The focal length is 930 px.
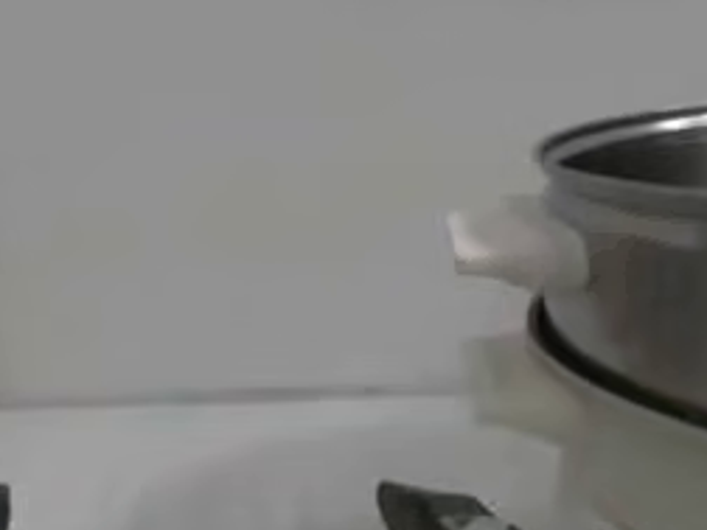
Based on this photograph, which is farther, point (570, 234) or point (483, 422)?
point (483, 422)

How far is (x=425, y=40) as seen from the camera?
0.677 metres

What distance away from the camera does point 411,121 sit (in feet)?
2.266

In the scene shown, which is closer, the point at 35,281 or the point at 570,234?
the point at 570,234

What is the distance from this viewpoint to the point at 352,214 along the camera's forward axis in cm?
70.6

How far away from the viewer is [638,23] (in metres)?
0.681

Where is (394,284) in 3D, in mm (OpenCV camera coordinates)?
(27, 15, 722)

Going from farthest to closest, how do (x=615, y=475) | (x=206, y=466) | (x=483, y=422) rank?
1. (x=206, y=466)
2. (x=483, y=422)
3. (x=615, y=475)

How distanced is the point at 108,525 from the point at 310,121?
1.052 feet

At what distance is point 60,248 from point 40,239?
17 mm

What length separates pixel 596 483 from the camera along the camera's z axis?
360 millimetres

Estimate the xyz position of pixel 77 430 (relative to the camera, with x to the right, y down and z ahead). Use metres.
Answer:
(-0.210, 0.127, 0.681)

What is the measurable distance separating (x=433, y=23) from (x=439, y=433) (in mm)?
283

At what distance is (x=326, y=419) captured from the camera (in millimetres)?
695

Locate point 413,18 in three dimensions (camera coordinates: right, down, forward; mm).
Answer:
(38, -171, 672)

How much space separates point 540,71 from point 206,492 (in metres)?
0.367

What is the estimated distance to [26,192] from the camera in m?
0.690

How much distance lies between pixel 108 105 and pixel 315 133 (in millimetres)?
156

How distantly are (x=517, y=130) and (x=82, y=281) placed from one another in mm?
341

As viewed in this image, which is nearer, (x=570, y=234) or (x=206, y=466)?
(x=570, y=234)

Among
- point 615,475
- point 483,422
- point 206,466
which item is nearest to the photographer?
point 615,475

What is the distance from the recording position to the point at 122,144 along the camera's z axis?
685 millimetres

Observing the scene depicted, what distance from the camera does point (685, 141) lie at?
468 millimetres
